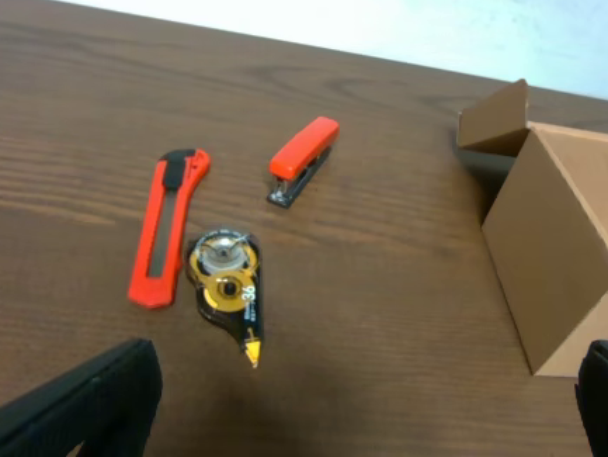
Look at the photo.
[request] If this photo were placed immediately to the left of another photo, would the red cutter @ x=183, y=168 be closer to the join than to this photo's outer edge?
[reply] no
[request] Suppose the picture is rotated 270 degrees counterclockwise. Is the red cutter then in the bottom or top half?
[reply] top
